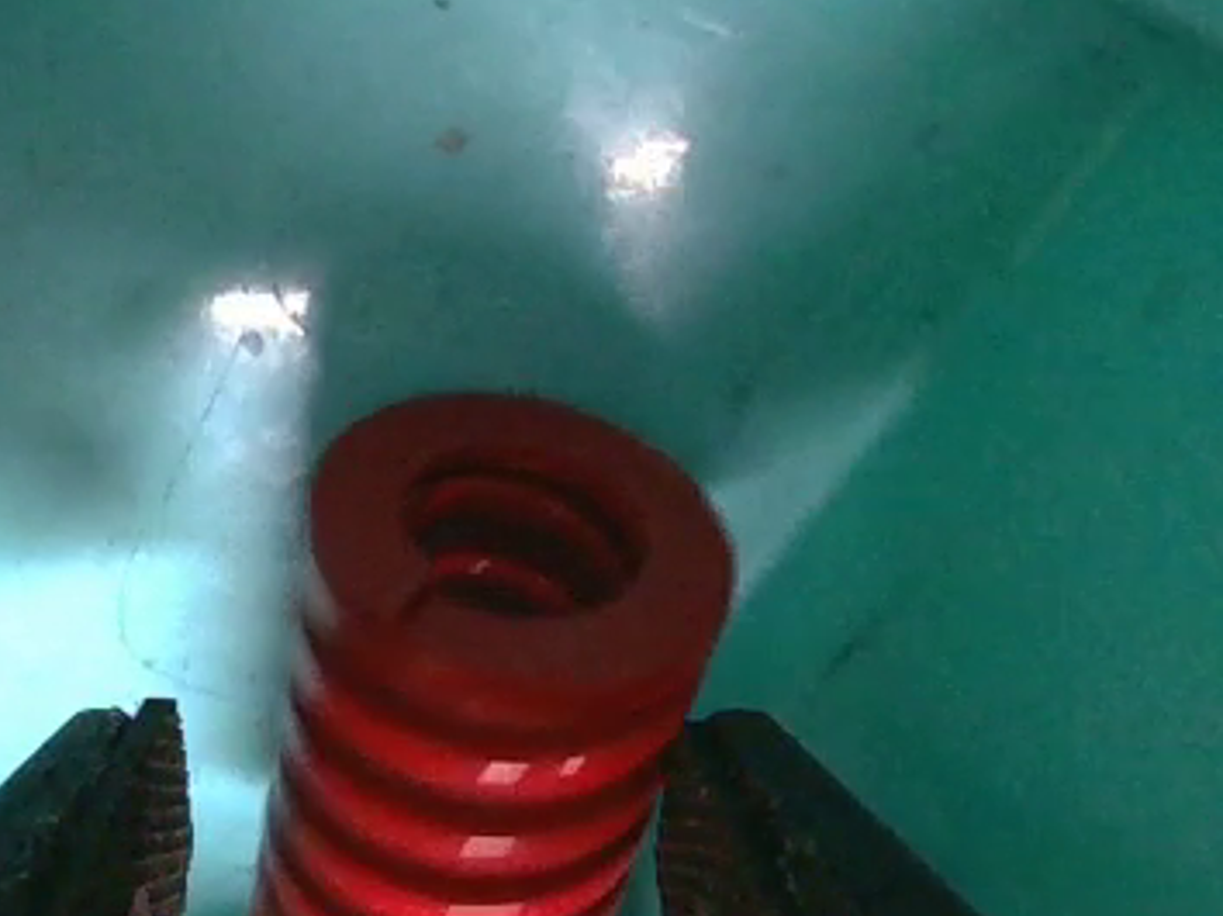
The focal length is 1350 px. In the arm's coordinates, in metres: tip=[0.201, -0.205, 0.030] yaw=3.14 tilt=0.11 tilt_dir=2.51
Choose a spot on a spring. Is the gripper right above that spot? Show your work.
Spring: at (475, 852)
Spot straight below the gripper: (439, 787)
Error right in the picture: about 0.002 m
Error up in the picture: about 0.002 m
Picture right, in the arm's axes = (cos(yaw), sin(yaw)) = (cos(3.14), sin(3.14)) = (-1.000, 0.002)
Picture up, in the arm's axes = (-sin(yaw), cos(yaw)) = (-0.002, -1.000)
Move = error right * picture right + error up * picture up = 0.002 * (-1.000, 0.002) + 0.002 * (-0.002, -1.000) = (-0.002, -0.002) m
Goal = tip + move = (0.201, -0.205) + (-0.002, -0.002) = (0.199, -0.207) m
Length of the move = sqrt((-0.002)^2 + (-0.002)^2) = 0.003 m
Lined up (within 0.02 m)? 0.003 < 0.02, so yes
